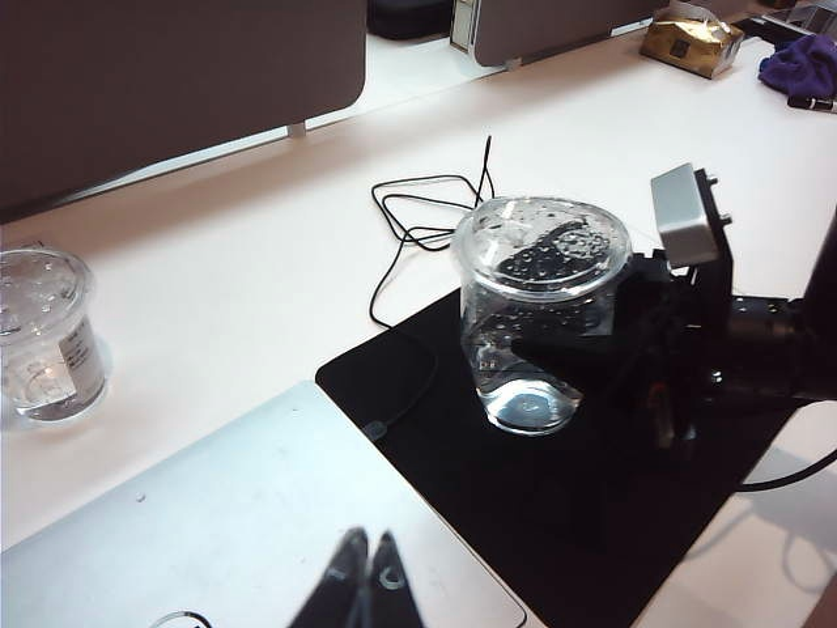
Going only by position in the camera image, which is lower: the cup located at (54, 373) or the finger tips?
In the camera image, the finger tips appear lower than the cup located at (54, 373).
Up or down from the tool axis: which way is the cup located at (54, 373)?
Move down.
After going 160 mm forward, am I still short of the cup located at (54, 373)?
yes
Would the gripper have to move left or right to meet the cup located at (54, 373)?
Left for the cup located at (54, 373).
